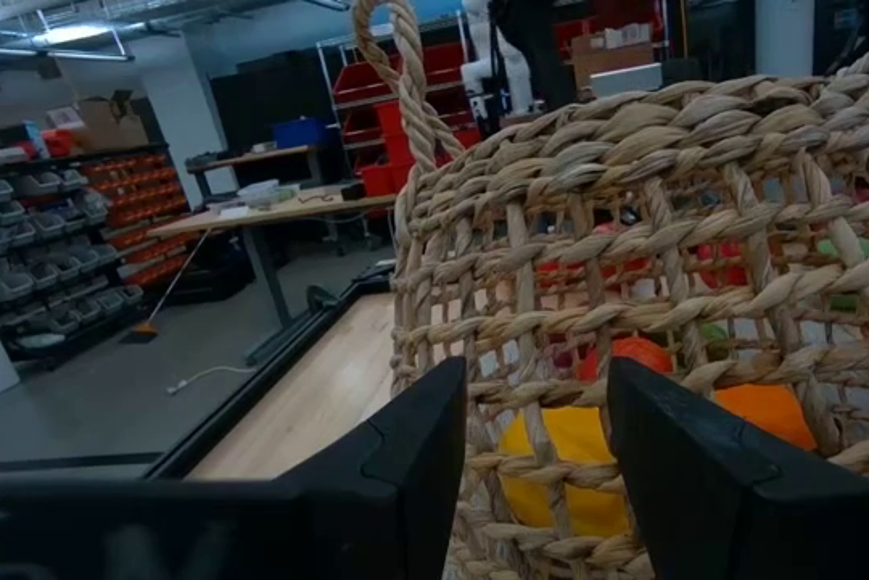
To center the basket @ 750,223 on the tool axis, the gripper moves 53 millimetres right and 28 millimetres up.
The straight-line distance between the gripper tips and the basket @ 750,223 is 68 millimetres.
